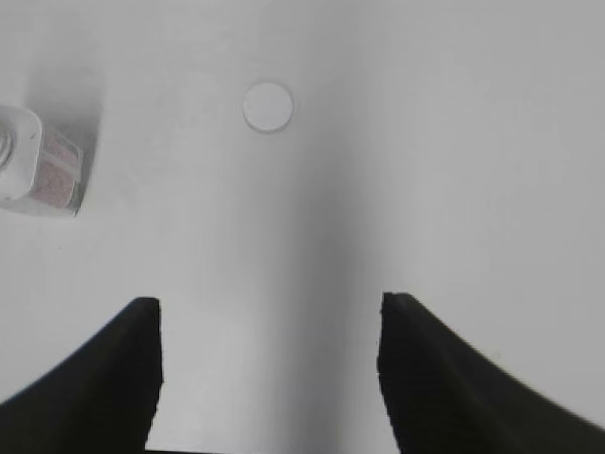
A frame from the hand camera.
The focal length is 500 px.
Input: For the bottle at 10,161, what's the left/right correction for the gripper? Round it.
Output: 6 inches to the left
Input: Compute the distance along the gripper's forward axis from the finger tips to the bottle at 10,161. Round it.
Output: 7 inches
